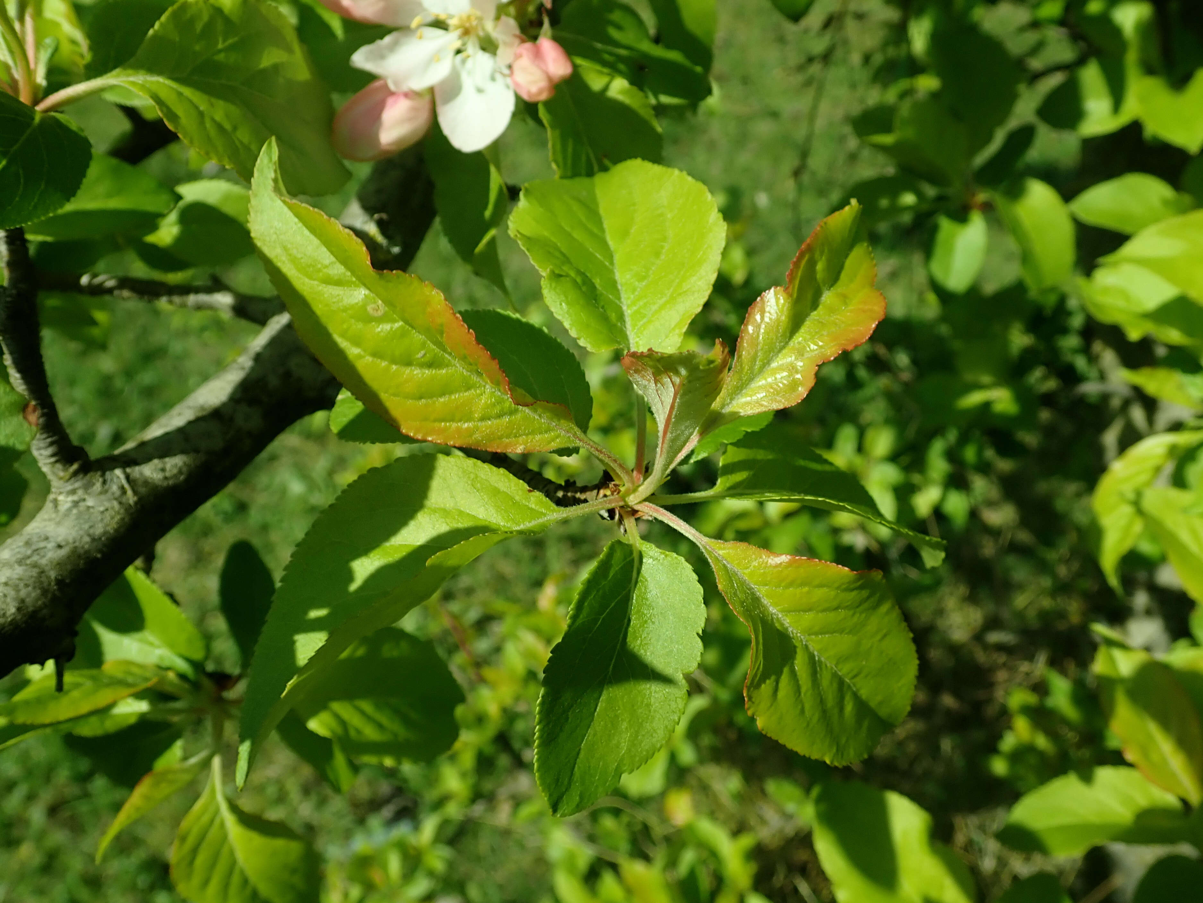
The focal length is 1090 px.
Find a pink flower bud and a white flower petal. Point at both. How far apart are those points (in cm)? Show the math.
Pink flower bud: pixel (382, 122), depth ≈ 21.9 cm
White flower petal: pixel (409, 58), depth ≈ 22.2 cm
Difference across the image ≈ 1.5 cm
Depth difference = 22.2 − 21.9 = 0.3 cm
Straight-line distance = √(difference across the image² + depth difference²) = √(1.5² + 0.3²) = 1.5 cm
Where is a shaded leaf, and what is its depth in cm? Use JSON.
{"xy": [392, 334], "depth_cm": 16.3}
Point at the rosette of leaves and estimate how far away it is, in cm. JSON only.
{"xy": [541, 403], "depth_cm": 17.5}
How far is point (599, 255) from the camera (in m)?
0.20
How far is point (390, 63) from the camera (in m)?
0.22
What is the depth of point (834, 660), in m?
0.18
